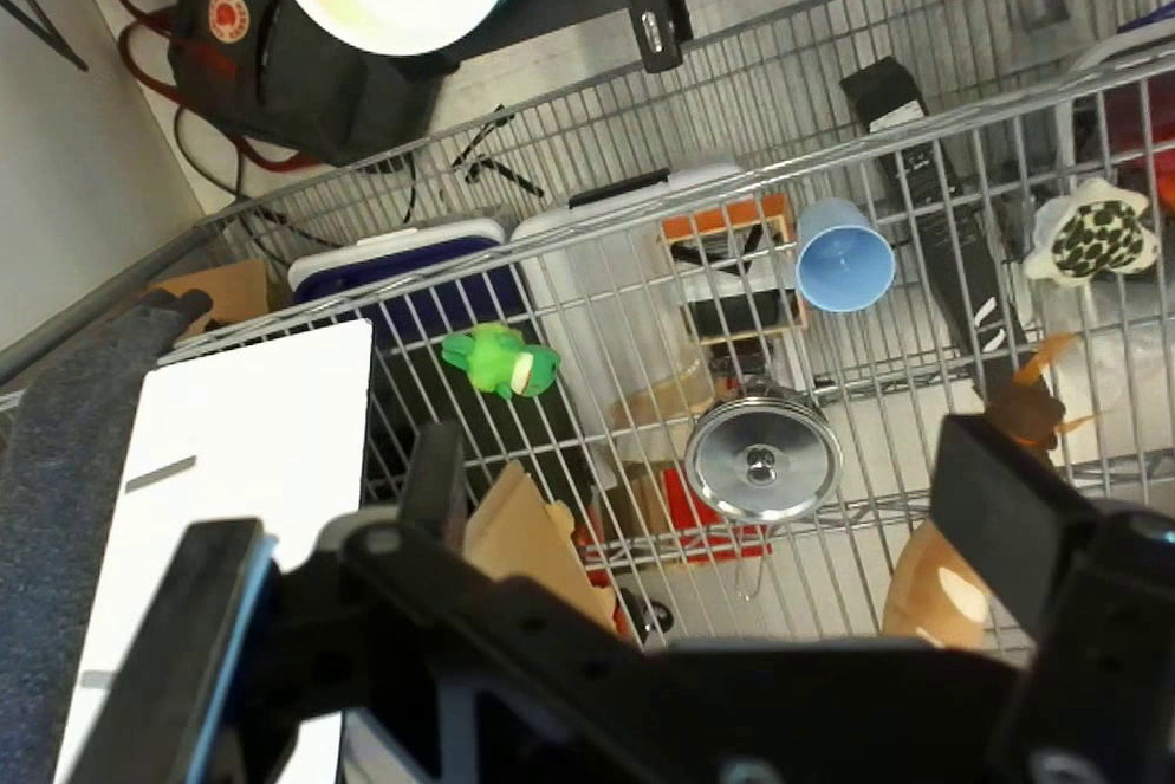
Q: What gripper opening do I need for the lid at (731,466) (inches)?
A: around 4.0 inches
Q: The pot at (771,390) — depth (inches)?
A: around 22.3 inches
